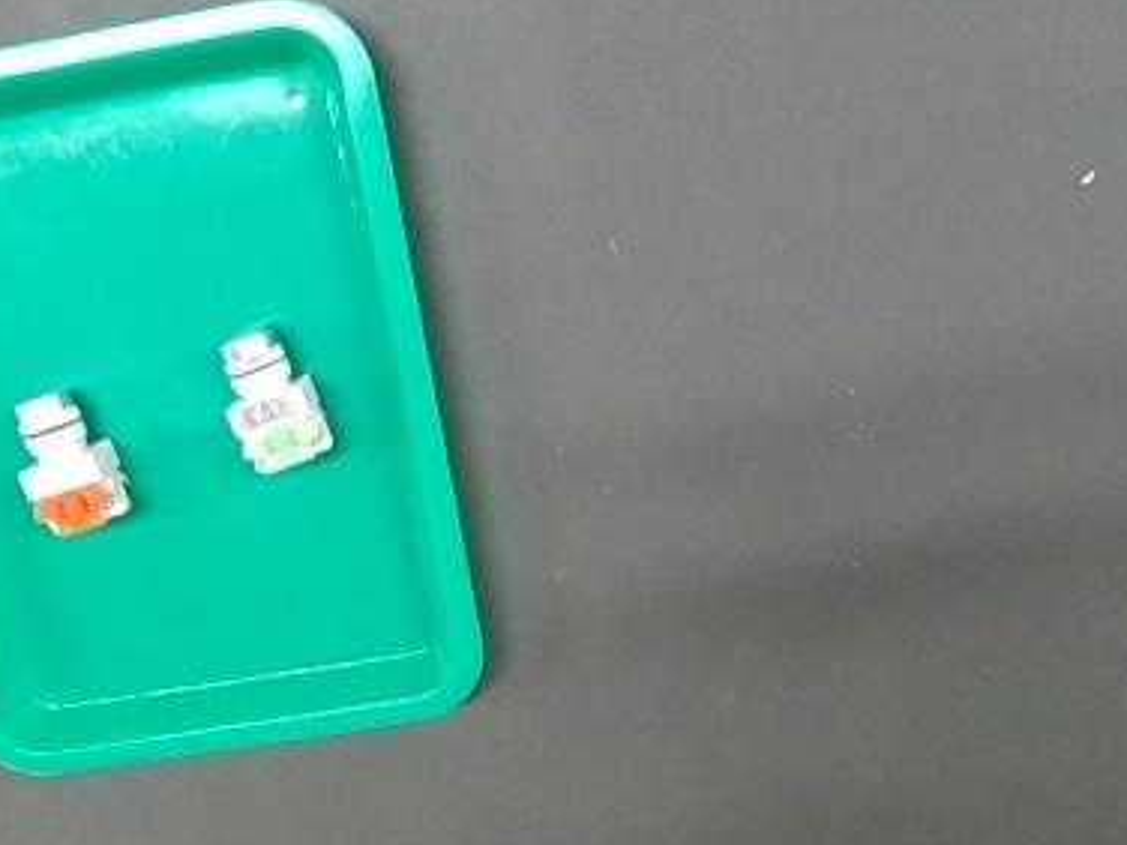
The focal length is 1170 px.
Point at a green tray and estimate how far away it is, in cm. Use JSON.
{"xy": [64, 214], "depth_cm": 52.4}
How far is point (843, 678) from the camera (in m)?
0.60
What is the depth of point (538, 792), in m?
0.62
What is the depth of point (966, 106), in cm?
50.7
